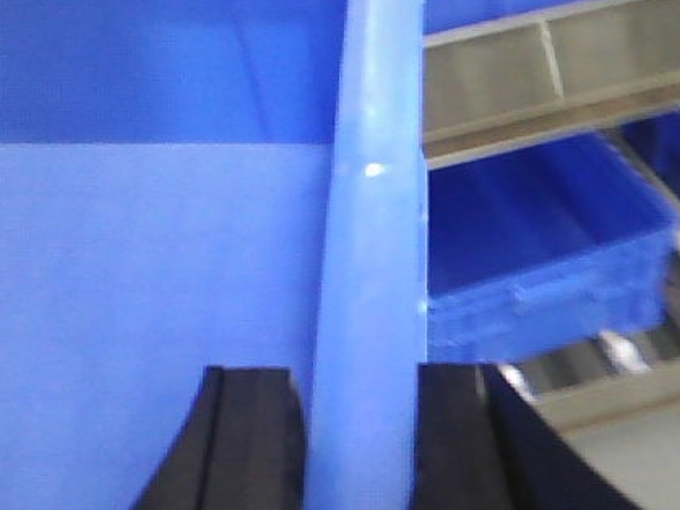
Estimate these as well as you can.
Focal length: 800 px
* **camera depth of the point at <65, 155>:** 33.9 cm.
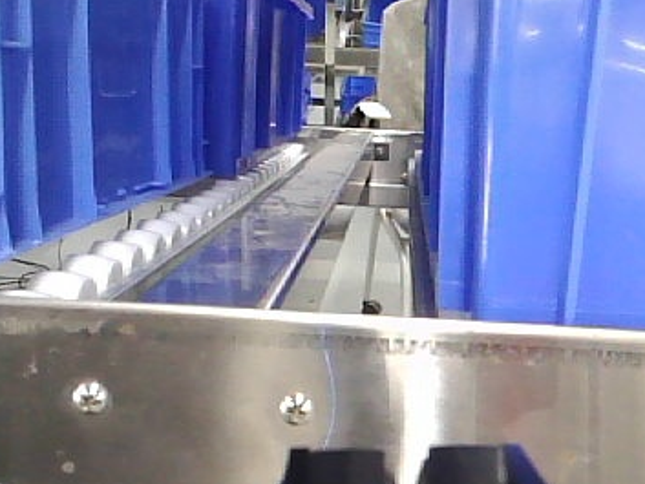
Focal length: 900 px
* **camera depth of the point at <477, 371>:** 25.9 cm.
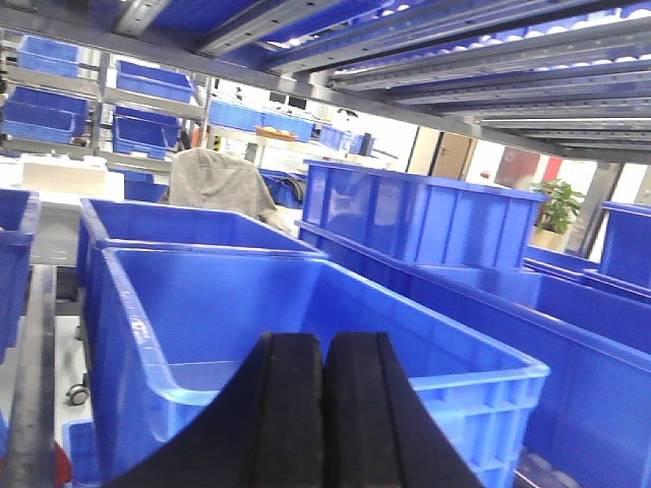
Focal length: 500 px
* **camera depth of the point at <401, 404>:** 9.2 cm.
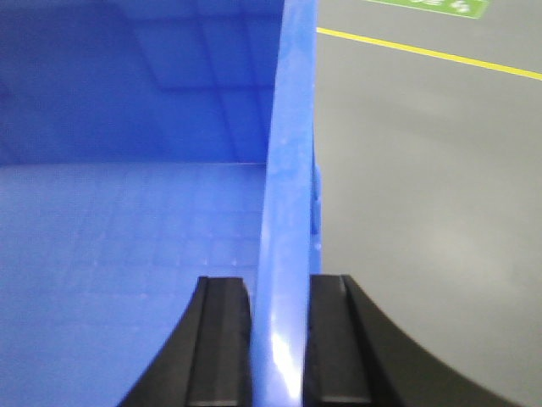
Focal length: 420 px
* **camera depth of the point at <17, 163>:** 41.9 cm.
